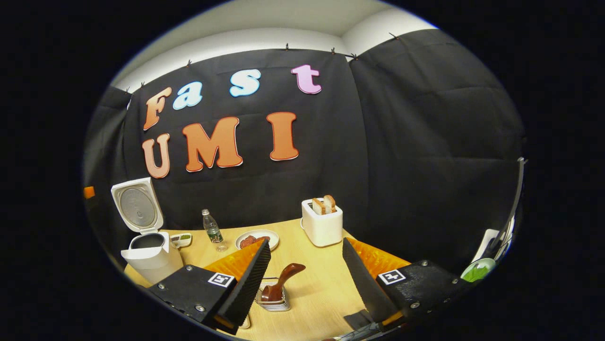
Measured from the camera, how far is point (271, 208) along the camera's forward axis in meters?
0.84

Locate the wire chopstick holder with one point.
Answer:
(274, 300)

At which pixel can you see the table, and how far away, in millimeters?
(312, 289), 298 millimeters

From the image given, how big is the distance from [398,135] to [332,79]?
0.60 meters

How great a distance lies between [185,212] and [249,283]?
96.9cm

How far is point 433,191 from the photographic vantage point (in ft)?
1.69

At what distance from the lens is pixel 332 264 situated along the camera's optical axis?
399mm

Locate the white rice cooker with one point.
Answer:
[150,255]

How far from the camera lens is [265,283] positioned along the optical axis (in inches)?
12.84

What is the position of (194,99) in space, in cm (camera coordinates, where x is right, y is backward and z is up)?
(-66.8, -63.2, 50.7)

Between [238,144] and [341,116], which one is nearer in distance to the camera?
[238,144]

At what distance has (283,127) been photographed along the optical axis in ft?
2.65

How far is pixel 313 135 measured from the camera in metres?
0.86

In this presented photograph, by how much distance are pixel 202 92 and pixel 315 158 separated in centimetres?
85.9

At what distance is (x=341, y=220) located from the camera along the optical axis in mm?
508

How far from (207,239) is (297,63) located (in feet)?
4.31

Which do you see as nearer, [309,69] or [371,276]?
[371,276]

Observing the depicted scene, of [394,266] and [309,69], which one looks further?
[309,69]

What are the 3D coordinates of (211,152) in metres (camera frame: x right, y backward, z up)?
(-0.507, -0.710, 0.131)

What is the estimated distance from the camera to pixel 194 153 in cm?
68.1
